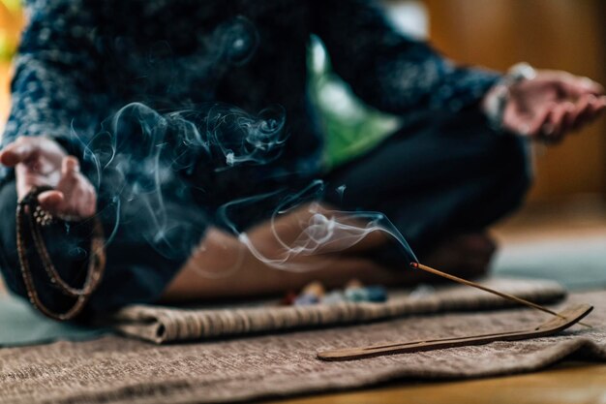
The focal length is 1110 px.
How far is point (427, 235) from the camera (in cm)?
170.3
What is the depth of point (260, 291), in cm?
163.1
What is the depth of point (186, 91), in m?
1.506
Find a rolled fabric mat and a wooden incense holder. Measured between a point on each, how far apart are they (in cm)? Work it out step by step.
Rolled fabric mat: at (320, 314), depth ~ 128.4 cm
Wooden incense holder: at (463, 341), depth ~ 108.4 cm
Difference in the image plane ~ 13.5 cm
Depth difference = 128.4 - 108.4 = 20.0 cm
Straight-line distance = sqrt(difference in the image plane**2 + depth difference**2) = sqrt(13.5**2 + 20.0**2) = 24.1 cm
